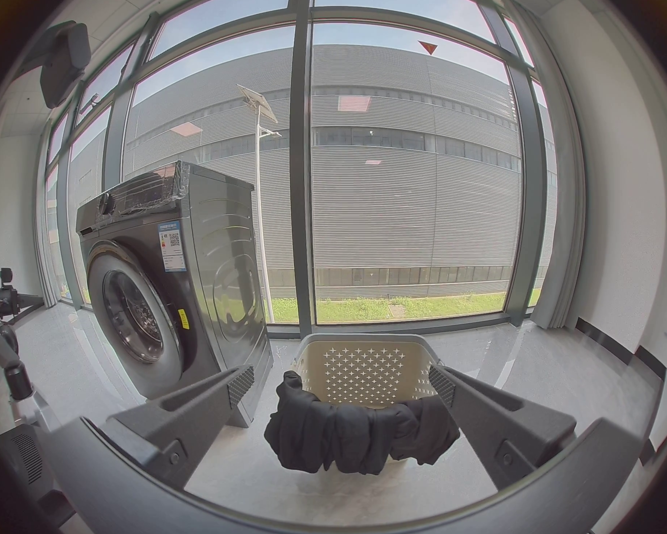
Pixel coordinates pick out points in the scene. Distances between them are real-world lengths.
Any idea how far the spot at pixel (x=216, y=295) is from the spot at pixel (x=453, y=216)? Answer: 119cm
Distance from the spot at pixel (x=185, y=211) to the spot at pixel (x=266, y=397)? Answer: 74cm
What's the range from the camera to the spot at pixel (x=453, y=216)? Answer: 96cm
distance the spot at pixel (x=493, y=148) and the spot at pixel (x=447, y=235) Answer: 68cm
I need to know which of the spot at pixel (x=266, y=397) and the spot at pixel (x=447, y=235) is farther from the camera. Answer: the spot at pixel (x=447, y=235)
For this image, determine the depth of the spot at pixel (x=493, y=148). Answer: 84cm
